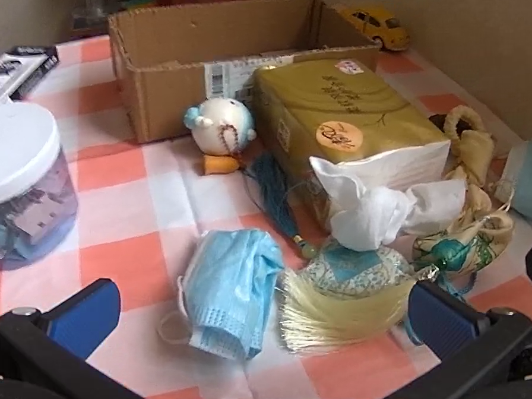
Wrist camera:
[request] Need the closer of the crumpled blue face mask and the small white-and-blue plush toy to the camera.
[1] the small white-and-blue plush toy [2] the crumpled blue face mask
[reply] 2
[request] Does the small white-and-blue plush toy measure wider than 0.86 inches across?
[1] Yes [2] No
[reply] 1
[request] What's the 3D distance the pale yellow tassel seen at (339,307) to the crumpled blue face mask seen at (231,290)?
[1] 2.6 inches [2] 4.5 inches
[reply] 1
